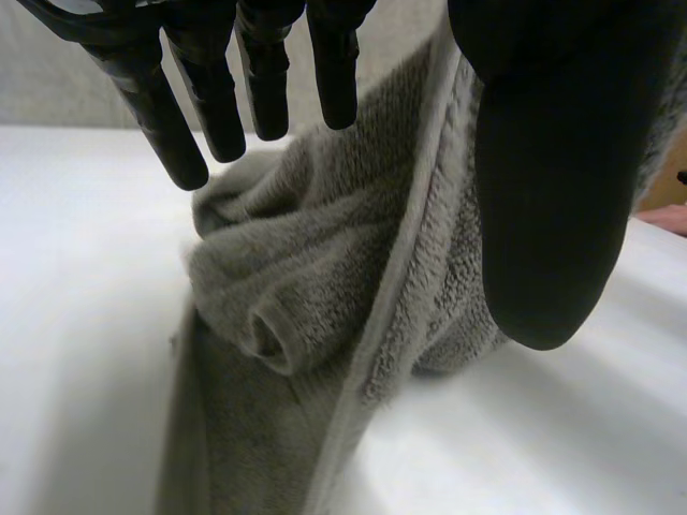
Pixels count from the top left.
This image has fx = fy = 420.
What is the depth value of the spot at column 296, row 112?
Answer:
About 30.1 in
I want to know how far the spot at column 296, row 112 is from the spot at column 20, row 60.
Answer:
About 15.8 in
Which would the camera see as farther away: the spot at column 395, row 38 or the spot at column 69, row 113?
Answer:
The spot at column 395, row 38
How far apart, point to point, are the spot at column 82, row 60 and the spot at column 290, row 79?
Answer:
About 12.4 in
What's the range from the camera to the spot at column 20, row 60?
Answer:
About 22.0 in
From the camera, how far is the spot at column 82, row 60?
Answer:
About 23.2 in
